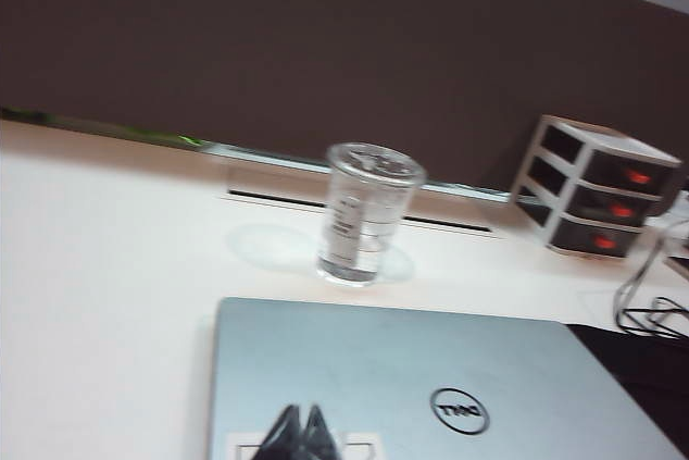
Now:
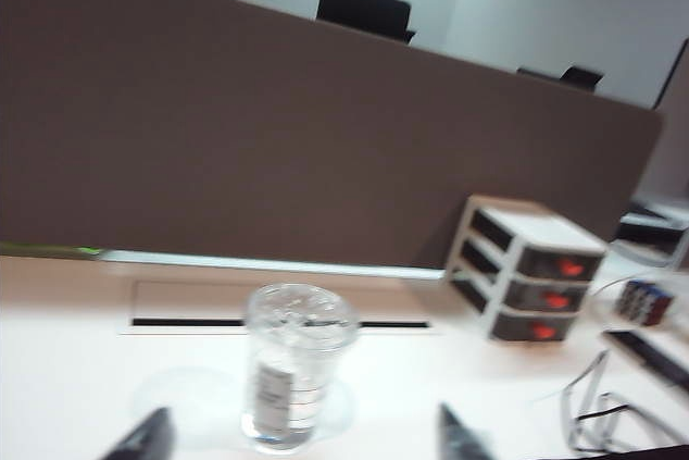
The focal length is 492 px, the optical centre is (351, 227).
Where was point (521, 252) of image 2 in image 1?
[590, 156]
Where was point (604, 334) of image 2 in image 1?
[667, 259]
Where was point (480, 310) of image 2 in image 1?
[542, 224]
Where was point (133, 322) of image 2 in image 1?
[229, 192]
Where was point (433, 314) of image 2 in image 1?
[496, 224]
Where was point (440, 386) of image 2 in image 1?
[497, 271]
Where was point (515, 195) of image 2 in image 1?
[588, 119]
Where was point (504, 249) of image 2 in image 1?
[572, 161]
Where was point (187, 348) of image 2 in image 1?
[273, 213]
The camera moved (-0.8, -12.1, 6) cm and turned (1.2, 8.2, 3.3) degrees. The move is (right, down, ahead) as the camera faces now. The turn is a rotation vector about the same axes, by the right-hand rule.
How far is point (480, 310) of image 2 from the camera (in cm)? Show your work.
In image 1: (542, 224)
Lens distortion: small
Without the rotation = (542, 224) rotated by (-1.2, -8.2, -3.3) degrees = (465, 226)
Disparity in y = 226 - 310 = -84 px
Pixels from centre = 226 - 227 = -1 px
Depth = (focal length × move down - pixels from centre × move ahead) / disparity = (492 × (-12.1) - (-1) × 6) / (-84) = (-5953.2 - (-6)) / (-84) = -5947.2 / (-84) = 70.8 cm
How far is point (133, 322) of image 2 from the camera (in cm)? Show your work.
In image 1: (229, 192)
Lens distortion: small
Without the rotation = (229, 192) rotated by (-1.2, -8.2, -3.3) degrees = (150, 210)
Disparity in y = 210 - 322 = -112 px
Pixels from centre = 210 - 227 = -17 px
Depth = (focal length × move down - pixels from centre × move ahead) / disparity = (492 × (-12.1) - (-17) × 6) / (-112) = (-5953.2 - (-102)) / (-112) = -5851.2 / (-112) = 52.2 cm
